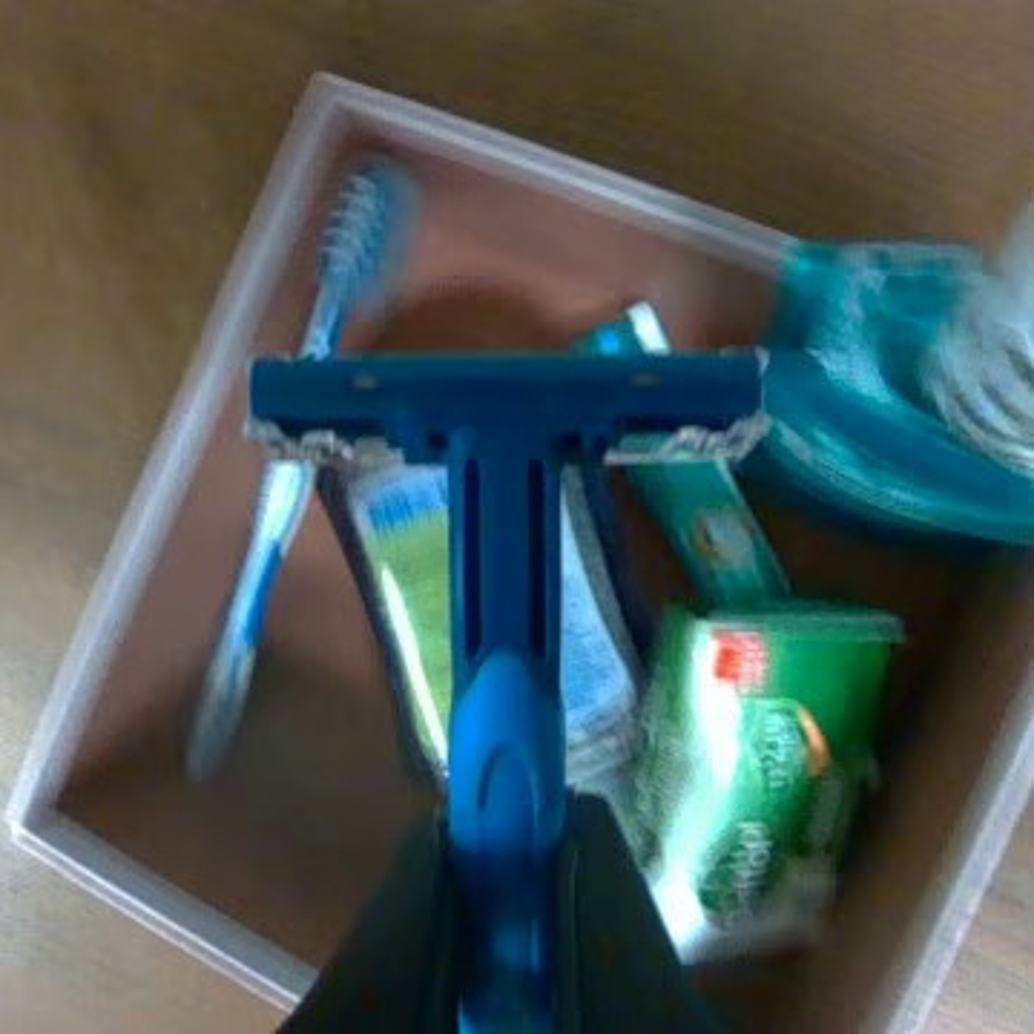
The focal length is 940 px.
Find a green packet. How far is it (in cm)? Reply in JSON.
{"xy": [768, 679], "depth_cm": 21.2}
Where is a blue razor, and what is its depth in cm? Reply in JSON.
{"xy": [506, 417], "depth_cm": 8.6}
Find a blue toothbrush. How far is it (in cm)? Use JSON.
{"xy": [371, 219], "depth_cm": 22.8}
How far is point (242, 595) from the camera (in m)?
0.27
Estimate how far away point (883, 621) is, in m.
0.22
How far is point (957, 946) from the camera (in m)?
0.26
